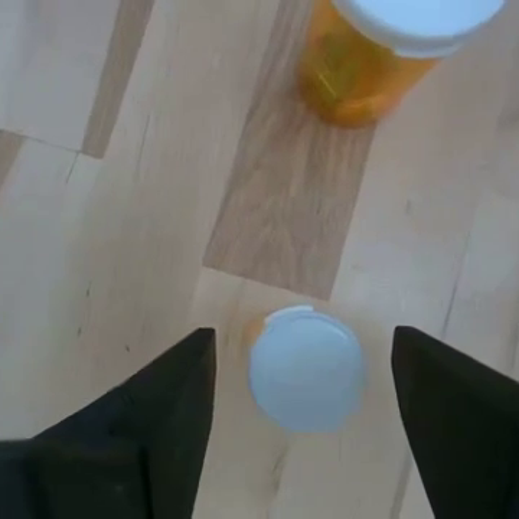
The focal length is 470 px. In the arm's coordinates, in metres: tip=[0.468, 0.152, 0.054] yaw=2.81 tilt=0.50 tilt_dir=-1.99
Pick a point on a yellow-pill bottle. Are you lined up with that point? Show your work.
Yellow-pill bottle: pixel (378, 41)
Where the gripper would land: (293, 341)
Offset right in the image ≈ 0.020 m
Offset up in the image ≈ 0.069 m
Image right, in the arm's axes = (cos(yaw), sin(yaw)) = (cos(2.81), sin(2.81)) = (-0.946, 0.326)
Image up, in the arm's axes = (-sin(yaw), cos(yaw)) = (-0.326, -0.946)
Move = offset right × image right + offset up × image up = 0.020 × (-0.946, 0.326) + 0.069 × (-0.326, -0.946) = (-0.041, -0.059) m
Target = tip + move = (0.468, 0.152) + (-0.041, -0.059) = (0.427, 0.093) m
Distance to move = √((-0.041)² + (-0.059)²) = 0.072 m
Lined up (within 0.02 m)? 0.072 ≥ 0.02, so no
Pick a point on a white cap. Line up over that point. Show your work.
White cap: pixel (307, 374)
Where the gripper would land: (293, 341)
Offset right in the image ≈ 0.001 m
Offset up in the image ≈ -0.007 m
Image right, in the arm's axes = (cos(yaw), sin(yaw)) = (cos(2.81), sin(2.81)) = (-0.946, 0.326)
Image up, in the arm's axes = (-sin(yaw), cos(yaw)) = (-0.326, -0.946)
Move = offset right × image right + offset up × image up = 0.001 × (-0.946, 0.326) + (-0.007) × (-0.326, -0.946) = (0.001, 0.007) m
Target = tip + move = (0.468, 0.152) + (0.001, 0.007) = (0.469, 0.159) m
Distance to move = √(0.001² + 0.007²) = 0.007 m
Lined up before moving (within 0.02 m)? 0.007 < 0.02, so yes
